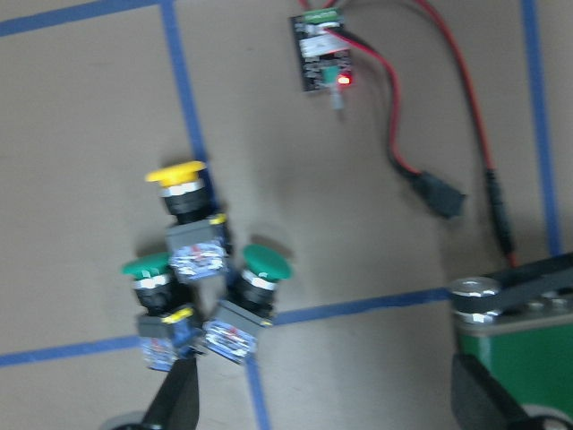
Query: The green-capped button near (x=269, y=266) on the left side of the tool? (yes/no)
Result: Yes.
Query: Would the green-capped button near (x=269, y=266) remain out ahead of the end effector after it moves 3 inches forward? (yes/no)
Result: Yes.
